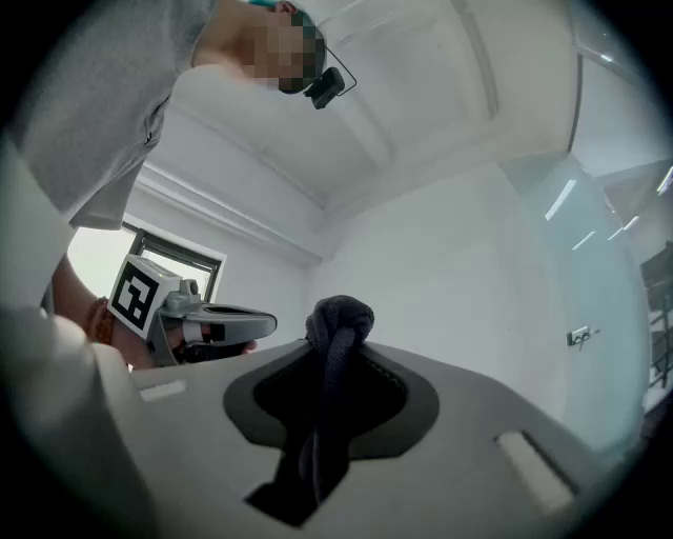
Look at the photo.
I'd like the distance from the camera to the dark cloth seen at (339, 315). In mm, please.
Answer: 102 mm.
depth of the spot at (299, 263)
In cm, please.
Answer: 208.2 cm.
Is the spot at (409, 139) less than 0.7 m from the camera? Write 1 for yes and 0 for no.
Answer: 0
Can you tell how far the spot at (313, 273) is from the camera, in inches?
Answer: 84.4 in.
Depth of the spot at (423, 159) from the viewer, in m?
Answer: 1.477 m.
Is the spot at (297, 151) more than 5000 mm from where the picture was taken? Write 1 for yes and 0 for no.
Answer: 0
